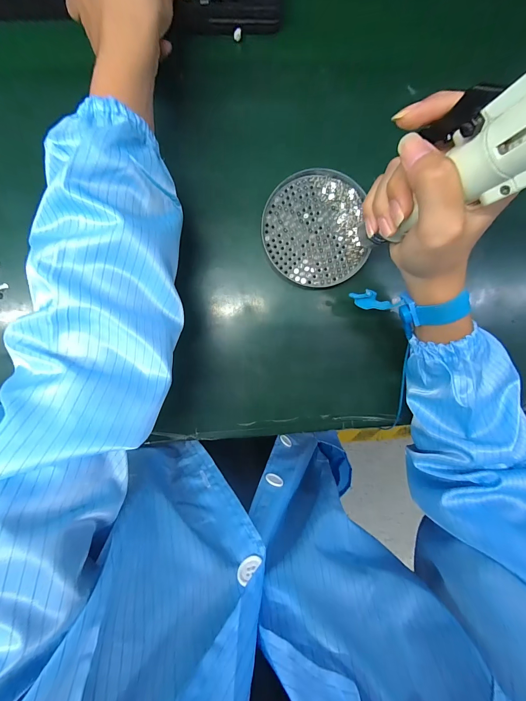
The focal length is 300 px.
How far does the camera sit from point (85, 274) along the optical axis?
188 mm

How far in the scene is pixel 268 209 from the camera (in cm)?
31.0

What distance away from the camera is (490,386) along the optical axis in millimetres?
255

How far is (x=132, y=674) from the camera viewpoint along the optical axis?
0.467 feet

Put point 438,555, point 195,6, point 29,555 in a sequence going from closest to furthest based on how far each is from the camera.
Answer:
1. point 29,555
2. point 438,555
3. point 195,6

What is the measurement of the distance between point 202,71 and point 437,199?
296mm

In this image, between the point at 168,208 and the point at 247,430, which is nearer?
the point at 168,208

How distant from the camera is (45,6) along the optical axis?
0.29 m

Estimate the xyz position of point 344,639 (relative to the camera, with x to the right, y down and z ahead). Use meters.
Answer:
(0.047, 0.168, 0.175)

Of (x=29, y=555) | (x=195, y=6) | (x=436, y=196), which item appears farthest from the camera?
(x=195, y=6)

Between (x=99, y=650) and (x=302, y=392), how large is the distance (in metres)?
0.25

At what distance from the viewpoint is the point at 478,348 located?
251 millimetres

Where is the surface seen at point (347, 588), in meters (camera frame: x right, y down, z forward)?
(0.059, 0.165, 0.210)

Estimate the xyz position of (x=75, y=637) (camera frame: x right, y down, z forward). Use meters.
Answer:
(-0.082, 0.127, 0.133)

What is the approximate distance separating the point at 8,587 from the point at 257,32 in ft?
1.54

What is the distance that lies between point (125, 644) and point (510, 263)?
460 millimetres

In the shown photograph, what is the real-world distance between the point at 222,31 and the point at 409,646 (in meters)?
0.54

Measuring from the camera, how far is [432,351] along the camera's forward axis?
0.26 meters

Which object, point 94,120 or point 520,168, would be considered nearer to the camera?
point 520,168

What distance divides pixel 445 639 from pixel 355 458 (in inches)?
40.82

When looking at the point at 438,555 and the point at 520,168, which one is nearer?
the point at 520,168

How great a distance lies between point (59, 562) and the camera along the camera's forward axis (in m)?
0.14

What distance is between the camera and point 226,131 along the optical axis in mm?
321
